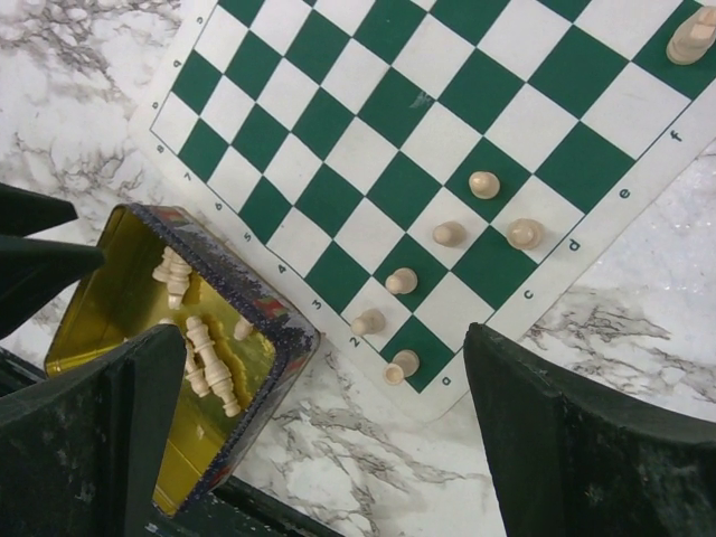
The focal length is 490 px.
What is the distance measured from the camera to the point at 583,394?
0.09 meters

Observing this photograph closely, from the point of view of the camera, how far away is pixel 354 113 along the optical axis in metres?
0.32

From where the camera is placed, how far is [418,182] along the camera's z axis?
0.31m

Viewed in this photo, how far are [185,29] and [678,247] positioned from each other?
365 millimetres

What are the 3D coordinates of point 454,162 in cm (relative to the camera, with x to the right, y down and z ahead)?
(5.9, -6.4, 29.9)

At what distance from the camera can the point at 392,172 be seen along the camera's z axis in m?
0.32

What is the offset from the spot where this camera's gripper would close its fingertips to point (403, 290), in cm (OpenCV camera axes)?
(3.9, -0.6, 15.8)

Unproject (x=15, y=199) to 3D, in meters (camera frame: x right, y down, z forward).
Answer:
(-0.204, -0.041, 0.278)

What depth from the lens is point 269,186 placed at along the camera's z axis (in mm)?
350

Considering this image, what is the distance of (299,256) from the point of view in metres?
0.34

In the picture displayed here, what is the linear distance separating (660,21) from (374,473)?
31.8 cm

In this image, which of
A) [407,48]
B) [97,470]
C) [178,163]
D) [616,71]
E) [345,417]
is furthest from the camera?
[178,163]

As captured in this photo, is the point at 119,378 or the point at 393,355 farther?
the point at 393,355

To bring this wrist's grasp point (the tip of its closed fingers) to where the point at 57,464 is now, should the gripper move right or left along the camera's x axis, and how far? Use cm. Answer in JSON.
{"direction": "left", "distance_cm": 4.1}

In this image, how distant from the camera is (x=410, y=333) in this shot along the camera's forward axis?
1.045 feet

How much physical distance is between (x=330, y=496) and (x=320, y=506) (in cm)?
1.3

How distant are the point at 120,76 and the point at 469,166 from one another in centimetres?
30.3

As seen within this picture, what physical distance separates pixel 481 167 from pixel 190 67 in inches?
9.31

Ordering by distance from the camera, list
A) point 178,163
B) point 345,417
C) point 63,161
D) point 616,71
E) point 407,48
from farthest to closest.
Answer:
point 63,161 → point 178,163 → point 345,417 → point 407,48 → point 616,71

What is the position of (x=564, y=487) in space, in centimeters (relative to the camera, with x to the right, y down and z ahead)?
(3.6, 3.8, 8.4)

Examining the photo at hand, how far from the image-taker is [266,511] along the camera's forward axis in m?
0.38

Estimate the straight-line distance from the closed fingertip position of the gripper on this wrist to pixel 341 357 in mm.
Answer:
196

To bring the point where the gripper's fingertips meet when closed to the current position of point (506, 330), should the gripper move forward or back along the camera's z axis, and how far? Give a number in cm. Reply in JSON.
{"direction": "forward", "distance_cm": 14.7}

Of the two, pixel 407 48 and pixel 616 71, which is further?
pixel 407 48

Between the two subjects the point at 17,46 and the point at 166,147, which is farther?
the point at 17,46

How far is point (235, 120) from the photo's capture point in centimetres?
35.7

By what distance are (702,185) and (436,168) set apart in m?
0.14
